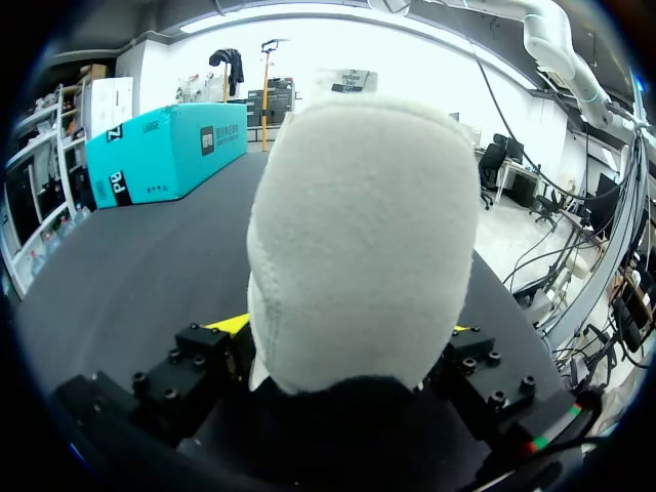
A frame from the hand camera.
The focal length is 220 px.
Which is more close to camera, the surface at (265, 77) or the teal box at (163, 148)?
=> The teal box at (163, 148)
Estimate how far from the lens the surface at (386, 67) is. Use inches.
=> 87.2 in
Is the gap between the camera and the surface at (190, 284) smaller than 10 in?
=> Yes
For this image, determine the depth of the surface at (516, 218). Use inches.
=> 93.7 in
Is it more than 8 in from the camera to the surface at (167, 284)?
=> No
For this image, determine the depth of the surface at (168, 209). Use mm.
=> 254 mm
